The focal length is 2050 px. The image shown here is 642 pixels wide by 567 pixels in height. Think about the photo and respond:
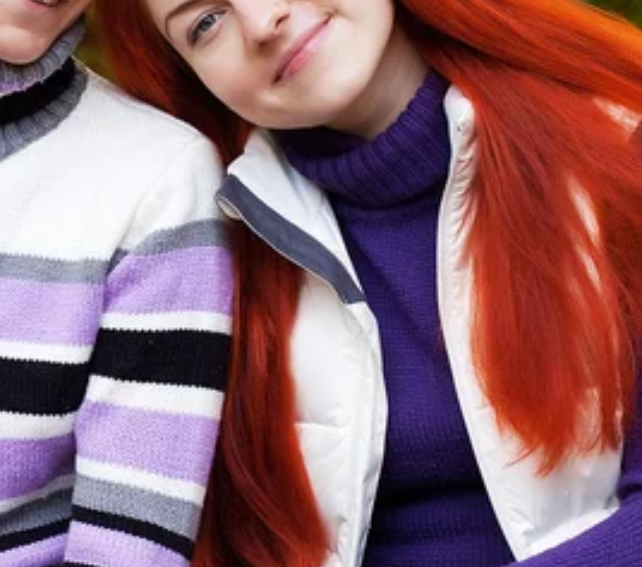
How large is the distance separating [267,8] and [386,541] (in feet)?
2.19

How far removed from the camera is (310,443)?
247 centimetres

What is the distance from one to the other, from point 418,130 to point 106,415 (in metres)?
0.51

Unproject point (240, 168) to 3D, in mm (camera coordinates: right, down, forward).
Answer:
(-97, -138, 2471)

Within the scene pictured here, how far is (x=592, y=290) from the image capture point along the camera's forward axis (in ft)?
7.79

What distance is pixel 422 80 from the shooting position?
2.54 metres

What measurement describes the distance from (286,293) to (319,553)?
1.05 feet

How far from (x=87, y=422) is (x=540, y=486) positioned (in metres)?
0.53

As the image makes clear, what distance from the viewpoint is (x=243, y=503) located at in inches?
99.9

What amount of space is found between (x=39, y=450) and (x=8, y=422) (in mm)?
55

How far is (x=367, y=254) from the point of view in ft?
8.28

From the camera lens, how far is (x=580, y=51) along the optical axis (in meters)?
2.50

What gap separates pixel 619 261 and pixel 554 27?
0.30 meters

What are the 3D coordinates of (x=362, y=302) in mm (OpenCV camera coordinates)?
(49, 23, 2433)

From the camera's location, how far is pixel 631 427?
2.37 m

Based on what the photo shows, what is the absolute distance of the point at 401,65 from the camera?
2524 mm

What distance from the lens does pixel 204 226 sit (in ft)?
8.13

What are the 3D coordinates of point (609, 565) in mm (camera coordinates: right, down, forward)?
(316, 311, 2274)
